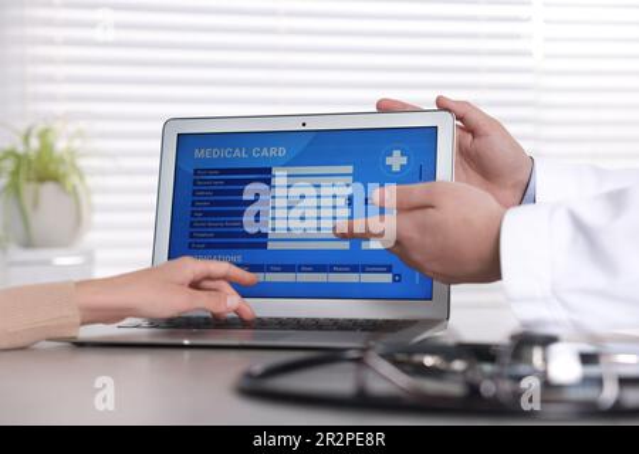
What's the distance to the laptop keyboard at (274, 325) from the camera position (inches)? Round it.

It's about 45 in away.

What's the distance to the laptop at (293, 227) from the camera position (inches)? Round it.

It's about 49 in away.

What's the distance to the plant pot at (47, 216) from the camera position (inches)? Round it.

It's about 93 in away.

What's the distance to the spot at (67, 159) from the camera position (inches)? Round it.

It's about 99 in away.

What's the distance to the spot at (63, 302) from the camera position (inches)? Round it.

It's about 41 in away.

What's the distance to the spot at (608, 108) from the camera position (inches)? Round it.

It's about 114 in away.

